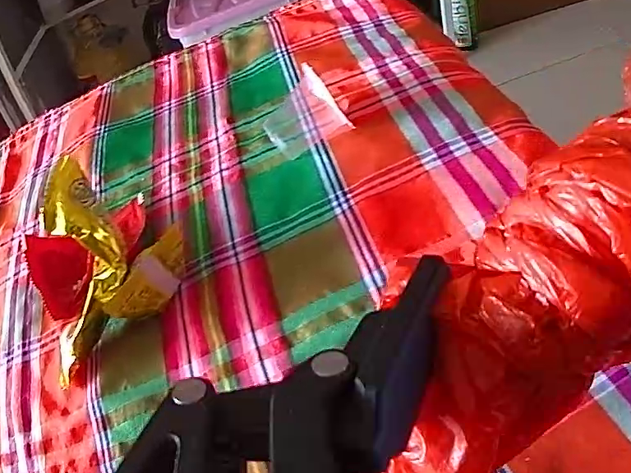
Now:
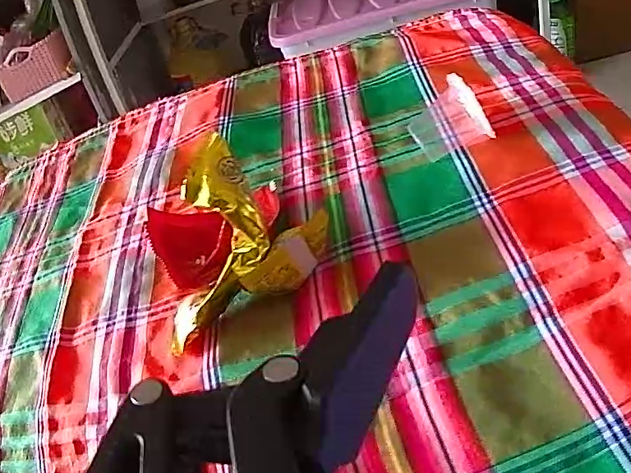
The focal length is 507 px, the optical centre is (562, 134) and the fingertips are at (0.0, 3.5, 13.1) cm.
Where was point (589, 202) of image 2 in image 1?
[450, 195]
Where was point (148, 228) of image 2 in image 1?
[28, 257]
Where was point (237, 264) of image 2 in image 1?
[99, 291]
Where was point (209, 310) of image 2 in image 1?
[85, 340]
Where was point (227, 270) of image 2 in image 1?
[91, 298]
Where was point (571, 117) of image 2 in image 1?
[437, 99]
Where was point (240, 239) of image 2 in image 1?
[99, 264]
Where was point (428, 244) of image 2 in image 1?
[286, 252]
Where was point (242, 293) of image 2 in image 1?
[112, 319]
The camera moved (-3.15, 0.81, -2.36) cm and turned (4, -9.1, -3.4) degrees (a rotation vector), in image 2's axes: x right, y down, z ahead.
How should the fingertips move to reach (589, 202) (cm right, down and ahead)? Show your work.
Match in image 1: (450, 195)
Lens distortion: small
Without the rotation = (450, 195) rotated by (-4, 9.1, 3.4) degrees = (527, 225)
Shift in x = 527 - 589 = -62 px
Pixels from centre = 527 - 562 = -35 px
Depth = (focal length × move right - pixels from centre × move ahead) / shift = (507 × (-3.15) - (-35) × (-2.36)) / (-62) = (-1597.05 - 82.6) / (-62) = -1679.65 / (-62) = 27.1 cm
Right of the camera = (x - centre x) × depth / focal length = (589 - 562) × 27.1 / 507 = 1.4 cm
Down from the camera = (y - centre y) × depth / focal length = (202 - 134) × 27.1 / 507 = 3.6 cm
Offset = (right, down, depth) - fingertips = (1.4, 3.6, 27.1) - (0.0, 3.5, 13.1) = (1.4, 0.1, 14.0) cm
Between the fingers? no
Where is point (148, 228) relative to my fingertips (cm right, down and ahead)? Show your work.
Match in image 1: (28, 257)
Lens distortion: too large to triangulate
Depth by eye ≈ 20.1 cm
Right of the camera ≈ -22.3 cm
Down from the camera ≈ 5.1 cm
Offset = (right, down, depth) - fingertips = (-22.3, 5.1, 20.1) - (0.0, 3.5, 13.1) = (-22.3, 1.6, 7.0) cm
Between the fingers? no
